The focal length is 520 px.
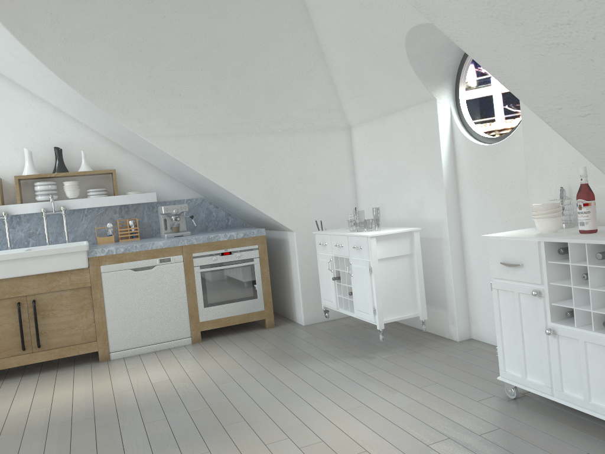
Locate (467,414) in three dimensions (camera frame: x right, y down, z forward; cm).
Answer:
(87, 107, 277)

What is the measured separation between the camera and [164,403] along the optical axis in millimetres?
3359

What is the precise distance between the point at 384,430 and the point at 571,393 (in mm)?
916

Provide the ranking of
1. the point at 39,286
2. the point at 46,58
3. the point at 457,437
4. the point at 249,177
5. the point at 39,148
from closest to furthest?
1. the point at 457,437
2. the point at 46,58
3. the point at 39,286
4. the point at 249,177
5. the point at 39,148

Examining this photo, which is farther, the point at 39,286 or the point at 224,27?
the point at 39,286

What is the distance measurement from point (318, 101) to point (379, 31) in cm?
123

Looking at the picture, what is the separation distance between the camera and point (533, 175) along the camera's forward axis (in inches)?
127

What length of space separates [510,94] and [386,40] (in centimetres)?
3730

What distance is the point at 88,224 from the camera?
17.4ft

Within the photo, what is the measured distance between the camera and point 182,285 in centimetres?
474

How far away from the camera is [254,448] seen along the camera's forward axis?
8.59 feet

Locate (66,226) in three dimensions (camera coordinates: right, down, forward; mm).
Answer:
(-2253, 141, 4998)

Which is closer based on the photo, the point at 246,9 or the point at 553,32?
the point at 553,32

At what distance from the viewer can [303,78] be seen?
4545 mm

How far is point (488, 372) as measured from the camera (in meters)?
3.33

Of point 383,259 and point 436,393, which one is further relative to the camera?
point 383,259

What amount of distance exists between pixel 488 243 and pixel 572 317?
1.82 ft

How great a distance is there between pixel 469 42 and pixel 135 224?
4.72m

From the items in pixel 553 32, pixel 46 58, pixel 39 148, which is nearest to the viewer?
pixel 553 32

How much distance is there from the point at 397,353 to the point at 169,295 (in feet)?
6.84

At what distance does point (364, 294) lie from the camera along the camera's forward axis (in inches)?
156

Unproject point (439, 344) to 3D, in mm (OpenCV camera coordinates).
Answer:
(1051, 1022, 4006)

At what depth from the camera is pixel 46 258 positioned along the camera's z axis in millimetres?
4293
